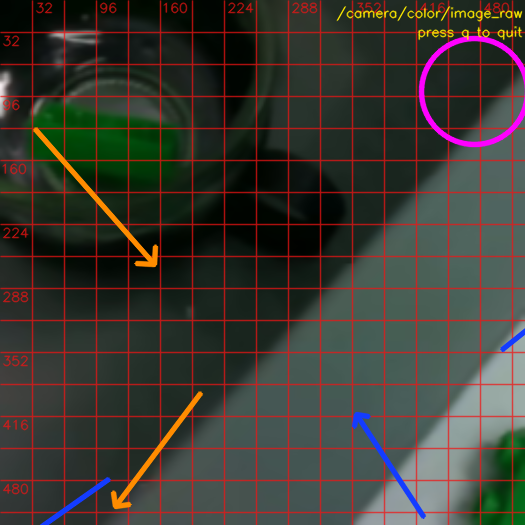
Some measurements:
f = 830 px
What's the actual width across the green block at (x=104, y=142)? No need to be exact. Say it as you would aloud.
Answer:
Seventeen millimetres.
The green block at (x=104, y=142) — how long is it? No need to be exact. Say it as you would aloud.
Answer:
Thirty-three millimetres.
